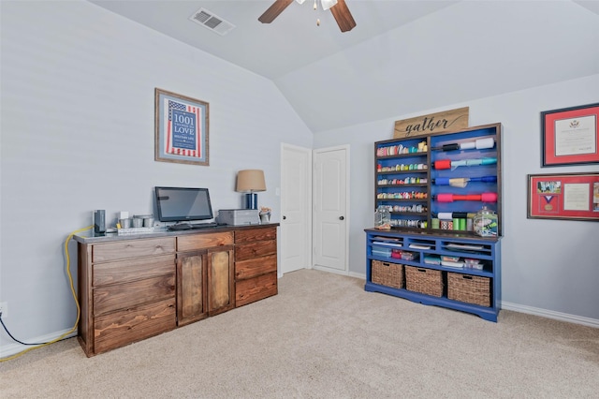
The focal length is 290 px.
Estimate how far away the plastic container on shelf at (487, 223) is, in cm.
302.1
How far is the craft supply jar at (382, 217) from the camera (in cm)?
395.9
